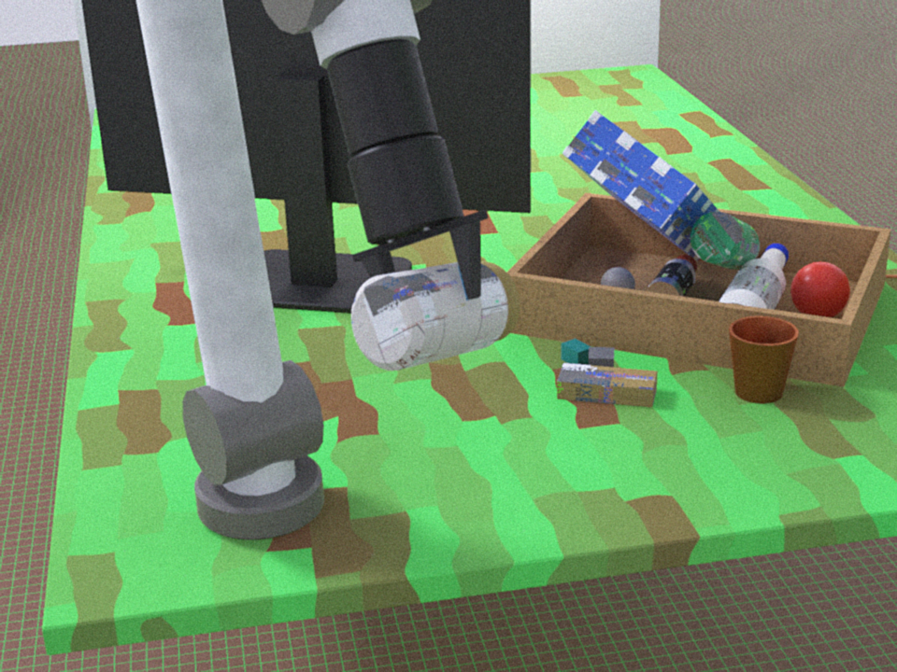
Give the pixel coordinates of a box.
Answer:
(607, 385)

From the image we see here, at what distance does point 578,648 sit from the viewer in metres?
2.180

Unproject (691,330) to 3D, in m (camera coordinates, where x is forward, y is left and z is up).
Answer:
(1.599, -0.275, 0.006)

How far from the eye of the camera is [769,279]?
1680 mm

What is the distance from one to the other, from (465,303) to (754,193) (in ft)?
4.113

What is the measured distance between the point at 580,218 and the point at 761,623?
30.26 inches

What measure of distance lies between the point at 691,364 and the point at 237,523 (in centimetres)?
58.0

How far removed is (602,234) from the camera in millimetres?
1918

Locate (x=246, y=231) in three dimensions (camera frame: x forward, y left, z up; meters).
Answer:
(1.245, 0.178, 0.092)

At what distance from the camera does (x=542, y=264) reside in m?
1.757

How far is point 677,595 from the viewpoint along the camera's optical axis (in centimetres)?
229.4

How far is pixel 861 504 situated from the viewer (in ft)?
4.393

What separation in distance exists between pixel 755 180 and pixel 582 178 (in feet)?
0.862

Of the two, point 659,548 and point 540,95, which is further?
point 540,95

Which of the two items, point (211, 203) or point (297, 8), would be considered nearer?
point (297, 8)

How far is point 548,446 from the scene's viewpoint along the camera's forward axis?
4.766 ft

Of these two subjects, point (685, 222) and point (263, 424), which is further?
point (685, 222)

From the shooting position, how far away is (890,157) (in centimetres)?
422.6
